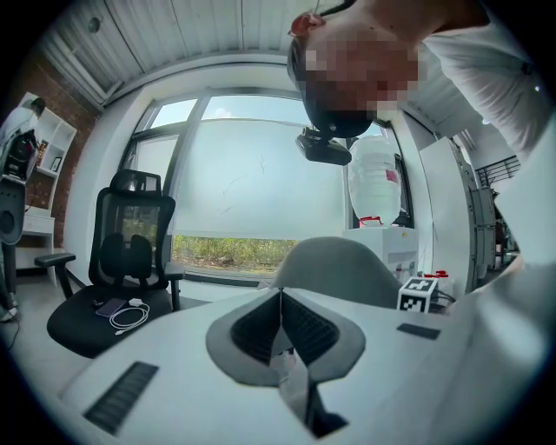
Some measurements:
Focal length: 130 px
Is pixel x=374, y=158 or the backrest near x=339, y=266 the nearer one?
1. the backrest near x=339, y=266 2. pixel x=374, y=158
1

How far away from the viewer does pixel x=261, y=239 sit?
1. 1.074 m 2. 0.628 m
1

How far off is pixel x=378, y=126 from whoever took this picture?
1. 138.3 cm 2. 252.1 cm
1

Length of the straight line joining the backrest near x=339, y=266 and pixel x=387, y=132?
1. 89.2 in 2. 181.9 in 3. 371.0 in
1

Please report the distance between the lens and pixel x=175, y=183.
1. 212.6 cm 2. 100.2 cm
2

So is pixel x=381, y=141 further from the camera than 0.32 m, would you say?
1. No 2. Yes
2

